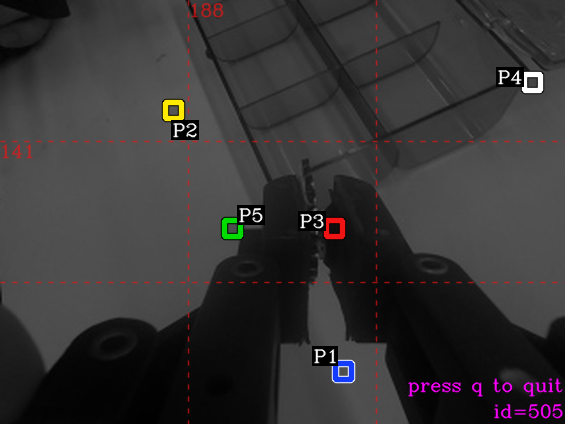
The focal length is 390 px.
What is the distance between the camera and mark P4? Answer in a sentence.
I'd estimate 211 mm.
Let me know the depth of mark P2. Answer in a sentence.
Mark P2 sits about 245 mm away.
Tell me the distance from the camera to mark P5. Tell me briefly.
Roughly 206 mm.
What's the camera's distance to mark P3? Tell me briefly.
95 mm from the camera.
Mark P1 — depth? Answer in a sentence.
I'd say 169 mm.
